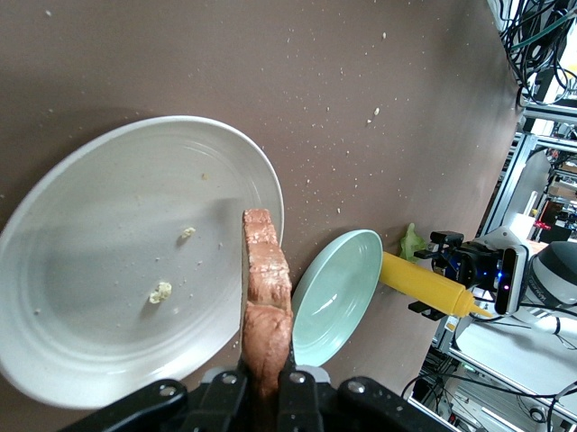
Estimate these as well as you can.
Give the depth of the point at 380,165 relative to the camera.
About 46.8 centimetres from the camera.
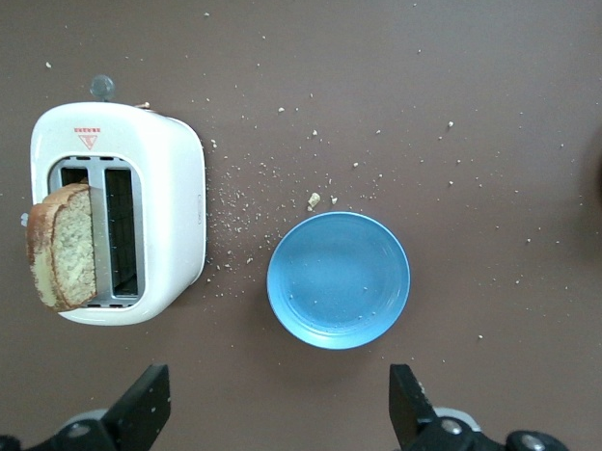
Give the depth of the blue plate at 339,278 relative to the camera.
About 53.6 centimetres from the camera.
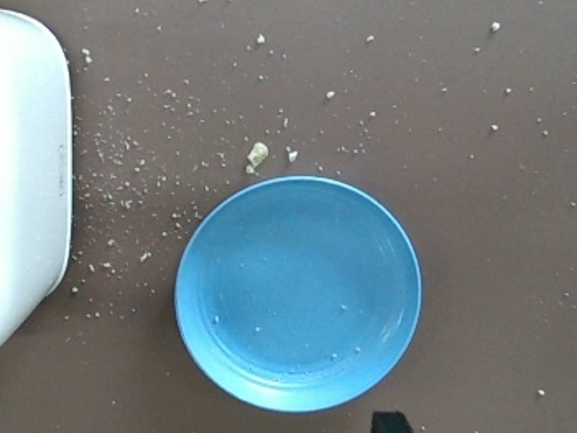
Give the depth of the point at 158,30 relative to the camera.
About 48.5 centimetres from the camera.
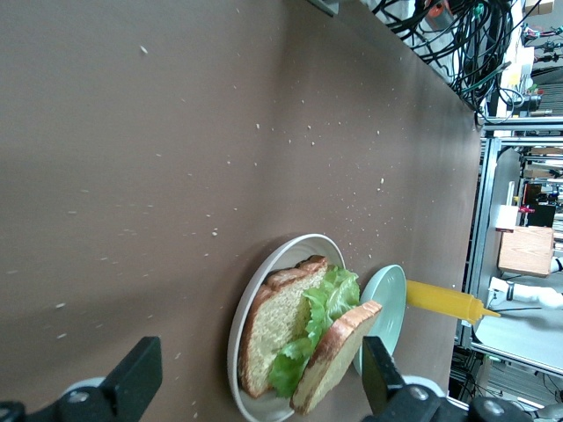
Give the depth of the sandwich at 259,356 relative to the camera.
About 30.6 centimetres from the camera.
